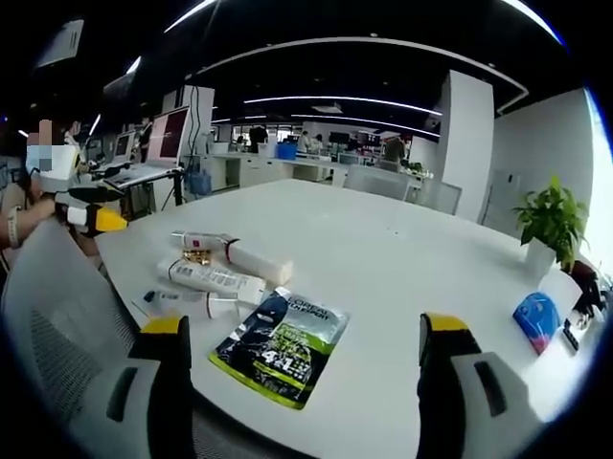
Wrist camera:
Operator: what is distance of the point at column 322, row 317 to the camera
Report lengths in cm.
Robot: about 25.1 cm
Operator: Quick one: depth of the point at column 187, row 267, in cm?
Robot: about 27.5 cm
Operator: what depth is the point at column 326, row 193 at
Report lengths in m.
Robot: about 0.975 m
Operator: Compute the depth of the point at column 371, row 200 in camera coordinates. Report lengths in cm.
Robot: about 95.0 cm
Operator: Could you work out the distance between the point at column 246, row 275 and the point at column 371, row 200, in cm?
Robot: about 80.0 cm
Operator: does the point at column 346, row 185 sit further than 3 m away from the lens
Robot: no
